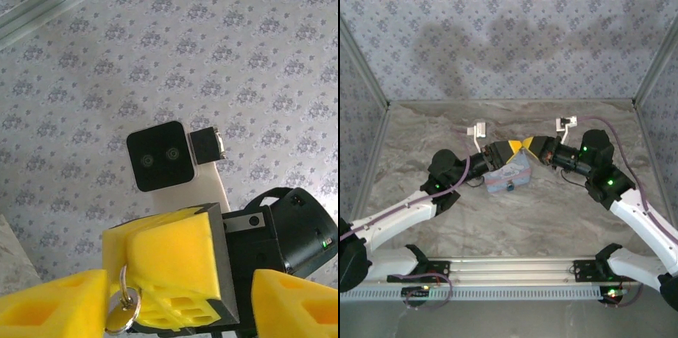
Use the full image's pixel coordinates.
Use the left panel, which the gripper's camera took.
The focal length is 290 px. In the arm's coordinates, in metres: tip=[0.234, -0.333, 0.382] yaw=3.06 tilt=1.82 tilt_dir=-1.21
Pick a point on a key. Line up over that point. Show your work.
Key: pixel (120, 313)
Where the gripper would land: (135, 313)
Offset right in the picture ≈ -0.003 m
Offset up in the picture ≈ 0.000 m
Picture right, in the arm's axes = (cos(yaw), sin(yaw)) = (cos(3.06), sin(3.06)) = (-0.997, 0.082)
Picture up, in the arm's axes = (-sin(yaw), cos(yaw)) = (-0.082, -0.997)
Move = offset right × picture right + offset up × picture up = -0.003 × (-0.997, 0.082) + 0.000 × (-0.082, -0.997) = (0.003, 0.000) m
Target = tip + move = (0.234, -0.333) + (0.003, 0.000) = (0.237, -0.333) m
Distance to move = √(0.003² + 0.000²) = 0.003 m
Lined up before the move (within 0.02 m)? 0.003 < 0.02, so yes
